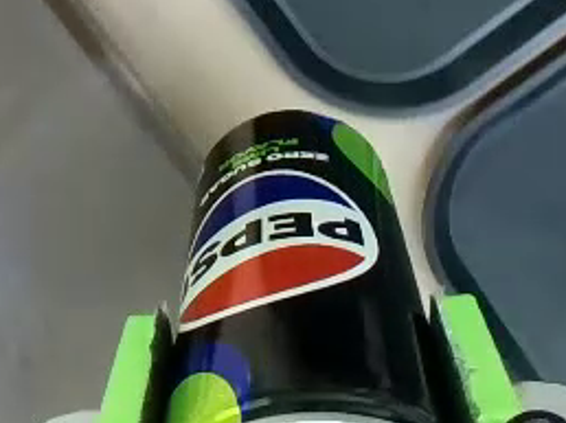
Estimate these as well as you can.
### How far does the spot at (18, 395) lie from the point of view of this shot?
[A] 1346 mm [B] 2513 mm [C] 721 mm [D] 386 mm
D

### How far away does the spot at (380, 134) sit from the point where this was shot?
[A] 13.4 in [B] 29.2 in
A

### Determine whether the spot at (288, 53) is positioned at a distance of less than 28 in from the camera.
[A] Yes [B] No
A

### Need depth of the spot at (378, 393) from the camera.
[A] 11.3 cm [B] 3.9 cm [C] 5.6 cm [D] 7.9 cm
A

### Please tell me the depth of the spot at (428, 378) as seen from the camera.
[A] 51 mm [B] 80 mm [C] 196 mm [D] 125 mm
D

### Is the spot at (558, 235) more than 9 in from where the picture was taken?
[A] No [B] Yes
B

